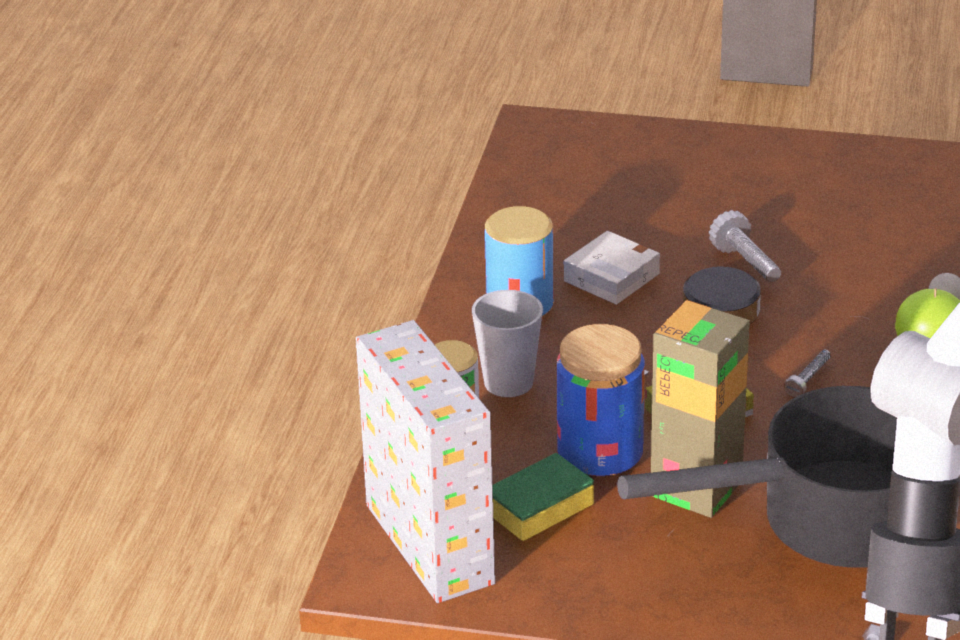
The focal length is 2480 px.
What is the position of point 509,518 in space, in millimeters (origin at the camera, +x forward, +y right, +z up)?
(2439, 29, -195)

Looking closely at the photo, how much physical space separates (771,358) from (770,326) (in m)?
0.060

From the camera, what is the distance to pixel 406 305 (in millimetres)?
4028

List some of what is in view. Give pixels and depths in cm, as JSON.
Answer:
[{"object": "bolt", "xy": [737, 238], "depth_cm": 281.8}, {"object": "jar", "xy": [600, 399], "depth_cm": 245.6}]

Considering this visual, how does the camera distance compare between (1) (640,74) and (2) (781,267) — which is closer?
(2) (781,267)

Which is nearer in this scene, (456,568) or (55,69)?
(456,568)

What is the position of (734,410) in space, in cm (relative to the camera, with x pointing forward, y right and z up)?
(242.8, 24.9, -8.9)

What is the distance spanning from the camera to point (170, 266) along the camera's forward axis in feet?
13.581

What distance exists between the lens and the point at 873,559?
200.9 centimetres

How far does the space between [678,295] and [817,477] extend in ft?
1.170

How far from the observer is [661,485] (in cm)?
232.4

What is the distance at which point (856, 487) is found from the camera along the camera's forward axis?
2.488 metres

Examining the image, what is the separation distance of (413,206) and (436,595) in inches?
77.59

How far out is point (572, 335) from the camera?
2.489 metres

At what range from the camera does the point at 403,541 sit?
2.409 meters

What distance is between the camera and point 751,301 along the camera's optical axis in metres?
2.712

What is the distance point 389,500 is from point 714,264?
59.8cm

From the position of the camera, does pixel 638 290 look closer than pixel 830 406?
No
